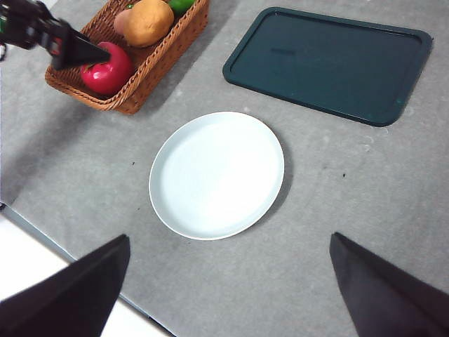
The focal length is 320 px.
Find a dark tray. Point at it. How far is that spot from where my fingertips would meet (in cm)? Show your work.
Where the fingertips would meet: at (232, 243), depth ~ 12.3 cm
Dark tray: at (351, 69), depth ~ 44.5 cm
Ahead = object depth - fingertip depth = 44.5 - 12.3 = 32.2 cm
Right of the fingertips ~ 16.9 cm
Down from the fingertips ~ -16.6 cm
Straight-line distance = sqrt(ahead**2 + right**2 + down**2) = sqrt(32.2**2 + 16.9**2 + (-16.6)**2) = 40.0 cm
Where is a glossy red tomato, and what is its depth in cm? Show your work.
Location: (106, 77)
Edge pixels: (91, 89), (122, 49)
Size in the image = sqrt((122 - 91)**2 + (89 - 49)**2) = 51 px
Physical size ~ 8.2 cm
Depth = focal length * physical size / size in the image = 320 * 8.2 / 51 = 51.5 cm
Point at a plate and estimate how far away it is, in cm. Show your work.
Location: (217, 173)
Edge pixels: (166, 225), (266, 126)
Size in the image = sqrt((266 - 166)**2 + (225 - 126)**2) = 141 px
Physical size ~ 18.5 cm
Depth = focal length * physical size / size in the image = 320 * 18.5 / 141 = 42.0 cm
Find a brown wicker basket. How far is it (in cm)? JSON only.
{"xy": [153, 60], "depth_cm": 48.1}
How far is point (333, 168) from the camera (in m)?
0.392
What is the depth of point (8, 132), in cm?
59.1
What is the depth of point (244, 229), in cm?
37.0
